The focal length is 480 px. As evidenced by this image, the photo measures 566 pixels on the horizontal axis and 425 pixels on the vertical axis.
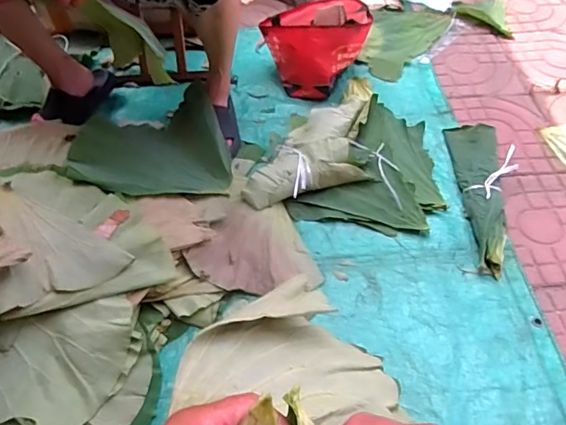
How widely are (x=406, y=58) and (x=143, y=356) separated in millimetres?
1083

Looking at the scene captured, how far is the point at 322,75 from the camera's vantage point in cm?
127.4

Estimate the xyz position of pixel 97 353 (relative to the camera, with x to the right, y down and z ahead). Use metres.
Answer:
(-0.318, 0.243, 0.826)

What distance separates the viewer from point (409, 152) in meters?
1.184

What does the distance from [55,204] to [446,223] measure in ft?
2.643

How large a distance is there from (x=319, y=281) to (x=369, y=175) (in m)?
0.275

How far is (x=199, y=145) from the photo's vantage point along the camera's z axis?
43.69 inches

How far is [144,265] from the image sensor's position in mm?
901

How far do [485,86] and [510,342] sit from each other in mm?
755

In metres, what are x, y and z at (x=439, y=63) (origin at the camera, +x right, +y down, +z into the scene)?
(0.451, -0.427, 1.411)

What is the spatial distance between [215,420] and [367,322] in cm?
68.8

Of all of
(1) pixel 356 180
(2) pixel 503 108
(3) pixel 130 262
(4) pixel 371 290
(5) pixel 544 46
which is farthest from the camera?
(5) pixel 544 46

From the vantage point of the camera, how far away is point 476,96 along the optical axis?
1.335m

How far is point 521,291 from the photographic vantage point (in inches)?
38.22

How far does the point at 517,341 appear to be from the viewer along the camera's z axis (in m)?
0.910

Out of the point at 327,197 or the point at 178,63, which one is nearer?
the point at 327,197

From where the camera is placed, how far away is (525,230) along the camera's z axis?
1078 mm

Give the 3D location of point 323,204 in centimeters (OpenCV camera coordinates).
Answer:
(9.1, -1.8, 109.2)

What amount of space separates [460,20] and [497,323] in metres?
1.028

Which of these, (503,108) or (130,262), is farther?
(503,108)

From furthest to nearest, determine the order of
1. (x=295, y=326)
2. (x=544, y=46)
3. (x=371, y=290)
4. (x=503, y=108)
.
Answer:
1. (x=544, y=46)
2. (x=503, y=108)
3. (x=371, y=290)
4. (x=295, y=326)

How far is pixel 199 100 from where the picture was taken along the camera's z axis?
116.9 centimetres
